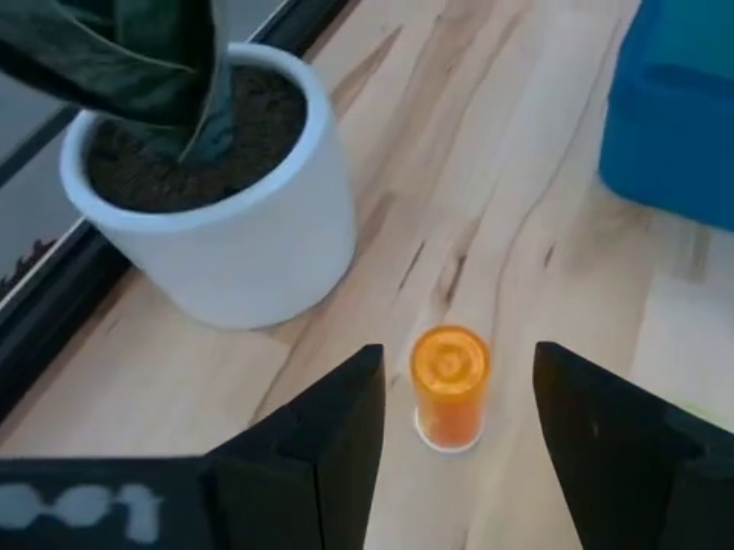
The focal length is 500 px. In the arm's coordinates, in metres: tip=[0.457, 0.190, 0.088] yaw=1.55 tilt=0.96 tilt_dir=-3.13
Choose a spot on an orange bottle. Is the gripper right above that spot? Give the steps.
Orange bottle: pixel (448, 387)
Going straight down, the gripper lands at: (462, 469)
Error right in the picture ≈ -0.004 m
Error up in the picture ≈ 0.006 m
Picture right, in the arm's axes = (cos(yaw), sin(yaw)) = (cos(1.55), sin(1.55)) = (0.021, 1.000)
Picture up, in the arm's axes = (-sin(yaw), cos(yaw)) = (-1.000, 0.021)
Move = error right × picture right + error up × picture up = -0.004 × (0.021, 1.000) + 0.006 × (-1.000, 0.021) = (-0.006, -0.004) m
New position = tip + move = (0.457, 0.190) + (-0.006, -0.004) = (0.451, 0.186) m
Length of the move = √((-0.006)² + (-0.004)²) = 0.007 m
Lined up (within 0.02 m)? 0.007 < 0.02, so yes
